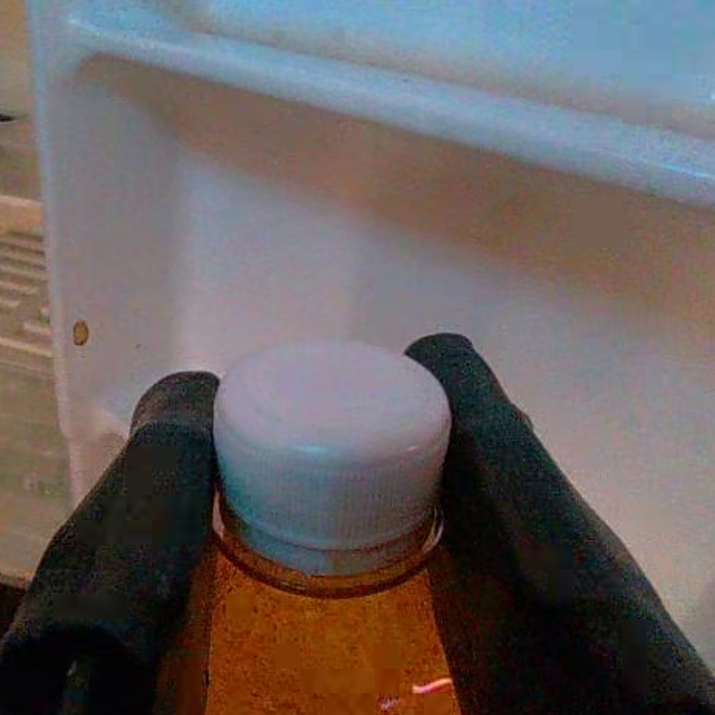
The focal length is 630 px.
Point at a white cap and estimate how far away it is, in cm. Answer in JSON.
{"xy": [331, 429], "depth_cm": 6.7}
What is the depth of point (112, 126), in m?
0.275
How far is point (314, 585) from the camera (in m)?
0.073
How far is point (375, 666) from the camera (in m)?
0.080
